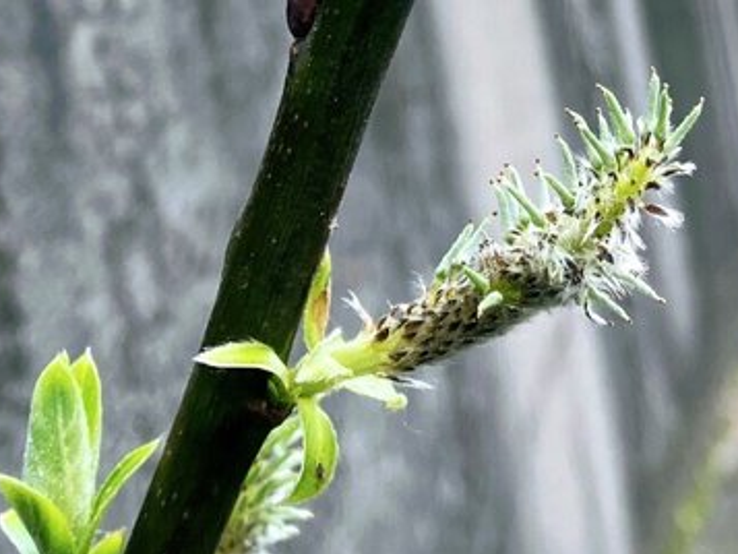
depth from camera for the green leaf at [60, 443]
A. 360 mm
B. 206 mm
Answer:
B
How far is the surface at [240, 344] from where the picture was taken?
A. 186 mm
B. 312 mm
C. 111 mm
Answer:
A
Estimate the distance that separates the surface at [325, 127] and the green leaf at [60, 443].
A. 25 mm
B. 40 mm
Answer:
B
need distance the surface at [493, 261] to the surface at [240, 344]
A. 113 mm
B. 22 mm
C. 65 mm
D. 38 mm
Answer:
B
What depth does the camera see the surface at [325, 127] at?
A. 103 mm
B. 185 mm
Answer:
B
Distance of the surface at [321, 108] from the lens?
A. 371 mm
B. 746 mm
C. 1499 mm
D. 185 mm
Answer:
D
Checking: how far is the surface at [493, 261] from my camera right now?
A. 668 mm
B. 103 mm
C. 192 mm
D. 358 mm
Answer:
C
